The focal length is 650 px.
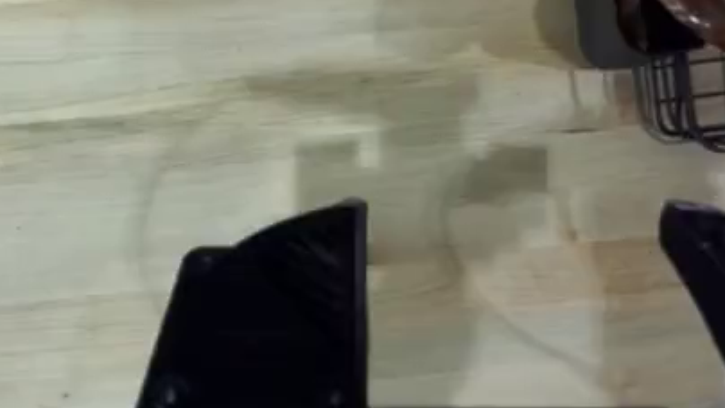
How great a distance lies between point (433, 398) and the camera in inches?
21.08

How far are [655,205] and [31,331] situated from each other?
20.08 inches

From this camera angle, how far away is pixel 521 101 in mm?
526

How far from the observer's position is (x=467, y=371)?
1.757 feet

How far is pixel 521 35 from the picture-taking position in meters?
0.52

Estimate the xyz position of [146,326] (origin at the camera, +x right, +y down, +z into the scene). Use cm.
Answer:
(-17.1, 9.6, 52.2)

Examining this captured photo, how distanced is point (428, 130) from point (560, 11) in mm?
145

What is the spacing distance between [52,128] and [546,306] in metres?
0.42

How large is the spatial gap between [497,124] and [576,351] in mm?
196

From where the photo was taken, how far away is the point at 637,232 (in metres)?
0.54

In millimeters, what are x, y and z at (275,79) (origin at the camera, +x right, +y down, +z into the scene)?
(-69, -99, 517)

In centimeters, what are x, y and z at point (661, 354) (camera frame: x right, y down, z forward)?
(24.7, 12.4, 54.2)

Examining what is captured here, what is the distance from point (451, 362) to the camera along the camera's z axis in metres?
0.54

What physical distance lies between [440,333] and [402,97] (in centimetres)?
19.2

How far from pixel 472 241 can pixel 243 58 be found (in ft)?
0.77

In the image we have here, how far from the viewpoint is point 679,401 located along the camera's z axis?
54.5 centimetres

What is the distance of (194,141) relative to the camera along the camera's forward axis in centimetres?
51.6

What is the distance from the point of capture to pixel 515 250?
0.53 metres
